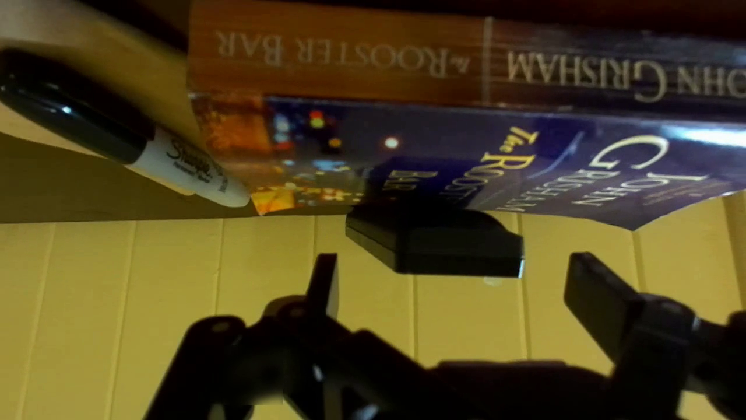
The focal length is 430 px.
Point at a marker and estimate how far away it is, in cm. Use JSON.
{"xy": [48, 92], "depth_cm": 13.0}
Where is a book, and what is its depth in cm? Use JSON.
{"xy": [524, 118], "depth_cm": 11.3}
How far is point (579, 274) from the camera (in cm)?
15.1
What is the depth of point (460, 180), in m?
0.16
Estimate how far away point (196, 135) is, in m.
0.18
